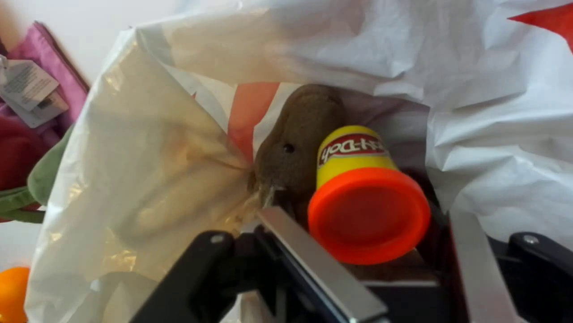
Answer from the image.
Of the two, the moose located at x=290, y=157 and the yellow Play-Doh tub located at x=348, y=163, which one is farther back? Answer: The moose sits farther back.
In terms of distance to the camera, which is greater: the spot at pixel x=232, y=106 or the spot at pixel x=536, y=122? Answer: The spot at pixel x=232, y=106 is farther.
Quick one: depth of the spot at pixel x=468, y=34? Answer: I'd say 153 mm.
The crumpled white plastic bag located at x=493, y=121 — depth? Answer: Roughly 148 mm from the viewpoint.
Can you tell how far the spot at pixel x=167, y=178 is from the camera? Answer: 201 mm or so.
Range to the spot at pixel x=320, y=121? Answer: About 177 mm from the camera.
depth of the spot at pixel x=488, y=272 Answer: Depth: 91 mm.
